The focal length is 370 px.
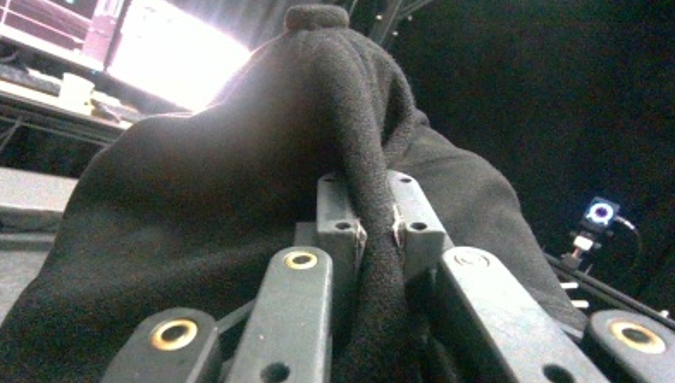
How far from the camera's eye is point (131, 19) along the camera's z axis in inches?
59.98

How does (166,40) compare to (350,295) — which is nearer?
(350,295)

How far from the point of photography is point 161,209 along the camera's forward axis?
0.132m

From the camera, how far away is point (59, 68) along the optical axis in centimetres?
140.3

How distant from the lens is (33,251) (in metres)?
1.659

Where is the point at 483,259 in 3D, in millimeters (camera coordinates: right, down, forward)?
(29, 13, 75)

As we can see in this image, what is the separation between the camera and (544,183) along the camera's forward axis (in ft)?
4.460

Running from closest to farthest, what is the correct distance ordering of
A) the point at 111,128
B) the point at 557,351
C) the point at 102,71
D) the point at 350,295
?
the point at 557,351 < the point at 350,295 < the point at 111,128 < the point at 102,71

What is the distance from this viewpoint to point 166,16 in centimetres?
161.4

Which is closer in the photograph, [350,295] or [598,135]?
[350,295]

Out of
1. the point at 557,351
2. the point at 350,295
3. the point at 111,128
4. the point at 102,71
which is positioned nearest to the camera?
the point at 557,351

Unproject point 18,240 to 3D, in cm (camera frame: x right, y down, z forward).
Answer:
(-147.9, 22.7, 167.2)

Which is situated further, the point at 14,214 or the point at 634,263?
the point at 14,214

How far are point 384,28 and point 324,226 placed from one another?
55.58 inches

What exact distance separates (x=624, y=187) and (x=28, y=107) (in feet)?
5.631

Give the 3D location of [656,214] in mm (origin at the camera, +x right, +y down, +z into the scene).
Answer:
(974, 71, 1156)

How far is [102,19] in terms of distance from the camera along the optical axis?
1.465m

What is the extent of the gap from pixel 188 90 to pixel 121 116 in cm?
54.9

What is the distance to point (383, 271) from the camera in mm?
80

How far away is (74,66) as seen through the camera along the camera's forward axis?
1.437 metres

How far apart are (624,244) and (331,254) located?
1.425 meters

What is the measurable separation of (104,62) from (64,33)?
15.9cm

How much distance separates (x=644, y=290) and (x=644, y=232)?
176 millimetres
